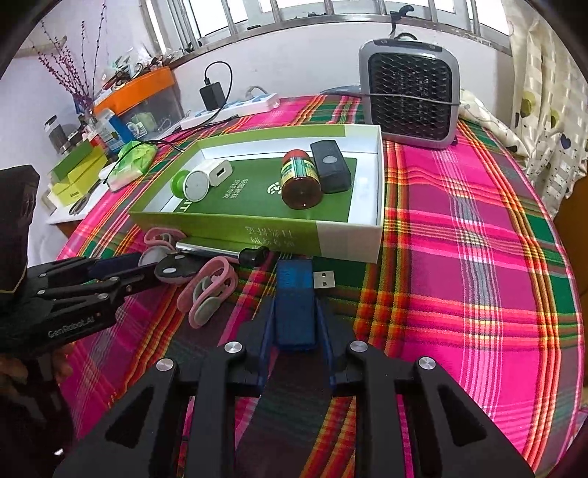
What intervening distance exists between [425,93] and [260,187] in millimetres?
205

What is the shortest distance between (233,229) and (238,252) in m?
0.02

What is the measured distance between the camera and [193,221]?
0.531 feet

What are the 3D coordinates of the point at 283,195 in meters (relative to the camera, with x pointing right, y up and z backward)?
(-0.007, 0.040, -0.173)

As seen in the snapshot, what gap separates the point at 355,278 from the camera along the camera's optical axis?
13.7 cm

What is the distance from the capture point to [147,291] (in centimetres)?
16.5

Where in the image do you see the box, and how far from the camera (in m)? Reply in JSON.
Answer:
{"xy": [349, 239], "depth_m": 0.129}

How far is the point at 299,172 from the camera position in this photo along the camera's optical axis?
165mm

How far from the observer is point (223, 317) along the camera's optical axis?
0.14 meters

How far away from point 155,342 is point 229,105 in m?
0.50

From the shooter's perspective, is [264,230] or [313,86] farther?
[313,86]

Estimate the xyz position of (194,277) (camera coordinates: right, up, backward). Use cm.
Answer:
(-6.6, -2.0, -14.0)

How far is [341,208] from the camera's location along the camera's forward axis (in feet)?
0.58

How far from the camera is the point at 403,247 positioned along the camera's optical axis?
0.469 feet

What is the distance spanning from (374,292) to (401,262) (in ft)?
0.10

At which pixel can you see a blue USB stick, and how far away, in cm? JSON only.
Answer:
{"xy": [296, 309], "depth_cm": 11.5}

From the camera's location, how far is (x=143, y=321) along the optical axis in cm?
14.6

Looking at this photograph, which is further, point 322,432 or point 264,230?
point 264,230

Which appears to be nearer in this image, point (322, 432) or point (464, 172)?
point (322, 432)
